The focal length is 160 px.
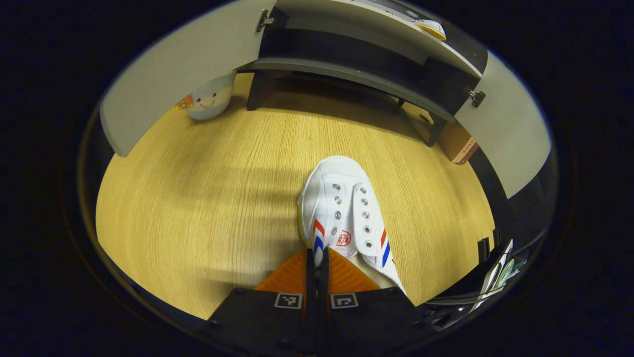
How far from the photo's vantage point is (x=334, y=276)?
0.293ft

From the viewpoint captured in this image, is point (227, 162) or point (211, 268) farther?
point (227, 162)

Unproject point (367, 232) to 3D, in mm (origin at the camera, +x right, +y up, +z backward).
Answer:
(52, -60, -147)

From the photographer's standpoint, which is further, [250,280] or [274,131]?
[274,131]

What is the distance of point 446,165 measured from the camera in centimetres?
35.8

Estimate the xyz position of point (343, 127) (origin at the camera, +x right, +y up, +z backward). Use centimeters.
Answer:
(5.9, 13.1, -32.2)

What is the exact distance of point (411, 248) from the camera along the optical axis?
19.7 centimetres

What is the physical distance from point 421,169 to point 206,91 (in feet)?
1.548

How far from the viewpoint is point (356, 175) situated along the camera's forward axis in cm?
20.4

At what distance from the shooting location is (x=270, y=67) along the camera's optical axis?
202 millimetres

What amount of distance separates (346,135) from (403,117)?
0.315 metres

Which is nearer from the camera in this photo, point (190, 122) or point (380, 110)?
point (190, 122)

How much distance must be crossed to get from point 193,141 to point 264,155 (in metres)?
0.148

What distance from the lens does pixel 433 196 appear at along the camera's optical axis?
27.1cm

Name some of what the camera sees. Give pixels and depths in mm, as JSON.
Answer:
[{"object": "wooden floor", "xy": [198, 198], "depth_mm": 171}, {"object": "shoe", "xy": [344, 218], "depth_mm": 157}]

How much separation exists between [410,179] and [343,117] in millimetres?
219

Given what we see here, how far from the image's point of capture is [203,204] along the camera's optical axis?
17.0cm

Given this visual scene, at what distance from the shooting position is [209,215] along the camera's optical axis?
0.539ft
